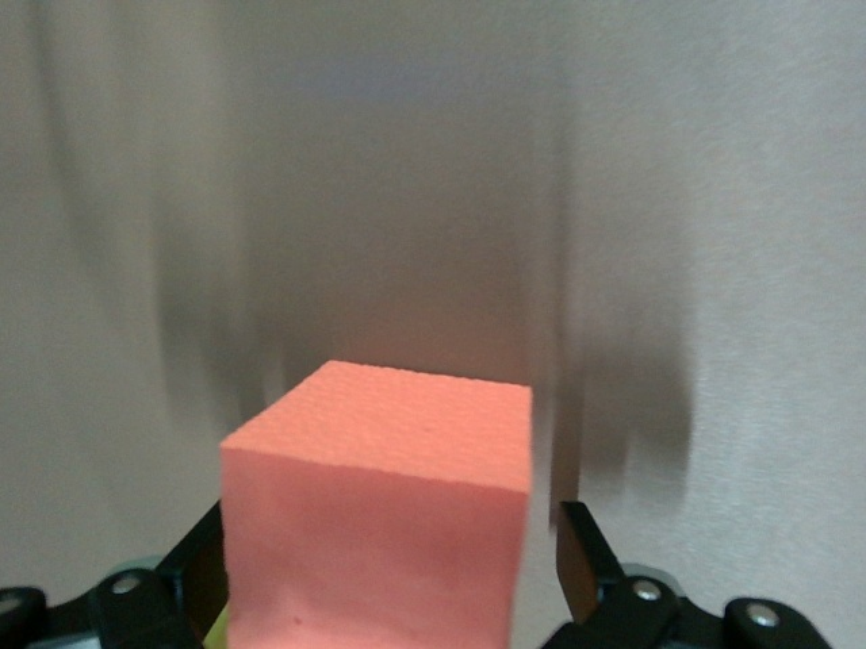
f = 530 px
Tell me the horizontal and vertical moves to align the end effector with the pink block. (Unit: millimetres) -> 1 left, then 39 up
